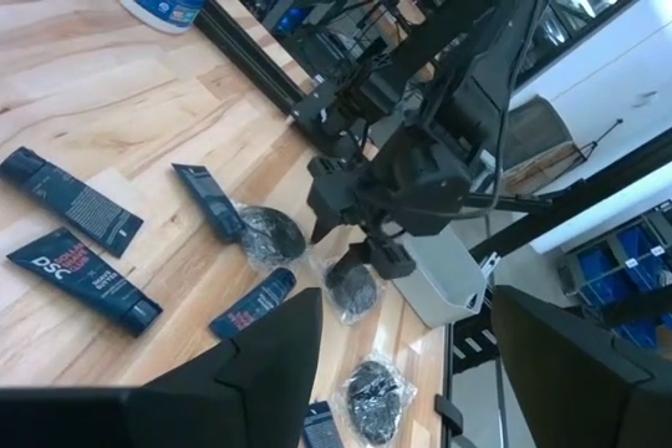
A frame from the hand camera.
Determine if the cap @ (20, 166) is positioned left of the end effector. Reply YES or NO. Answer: YES.
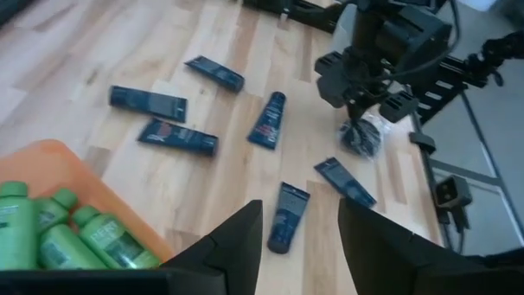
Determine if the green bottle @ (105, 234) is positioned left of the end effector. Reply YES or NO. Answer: YES.
